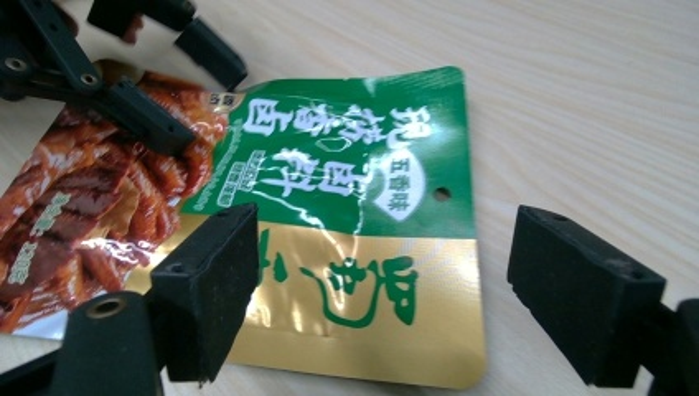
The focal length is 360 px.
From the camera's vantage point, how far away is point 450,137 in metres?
0.186

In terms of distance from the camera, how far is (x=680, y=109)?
0.209 m

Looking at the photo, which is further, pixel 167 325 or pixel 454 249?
pixel 454 249

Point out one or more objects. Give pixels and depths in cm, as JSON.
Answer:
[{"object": "red packet", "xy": [75, 215], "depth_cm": 16.5}]

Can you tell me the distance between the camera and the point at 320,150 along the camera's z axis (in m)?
0.184

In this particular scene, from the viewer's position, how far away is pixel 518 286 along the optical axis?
9.6 cm

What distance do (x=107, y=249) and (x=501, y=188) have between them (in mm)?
190

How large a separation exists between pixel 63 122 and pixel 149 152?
5.3 centimetres

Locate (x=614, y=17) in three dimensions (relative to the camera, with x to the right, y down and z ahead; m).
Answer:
(0.197, -0.134, 0.263)

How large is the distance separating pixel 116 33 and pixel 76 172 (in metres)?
0.083

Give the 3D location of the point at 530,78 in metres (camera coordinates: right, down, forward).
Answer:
(0.117, -0.077, 0.228)

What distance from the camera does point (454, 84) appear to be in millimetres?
204

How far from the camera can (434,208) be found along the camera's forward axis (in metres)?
0.169

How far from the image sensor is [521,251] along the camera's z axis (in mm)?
95

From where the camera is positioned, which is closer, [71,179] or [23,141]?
[71,179]

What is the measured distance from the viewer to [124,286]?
0.510 feet

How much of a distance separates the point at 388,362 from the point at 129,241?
12.5 cm

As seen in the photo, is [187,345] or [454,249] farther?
[454,249]
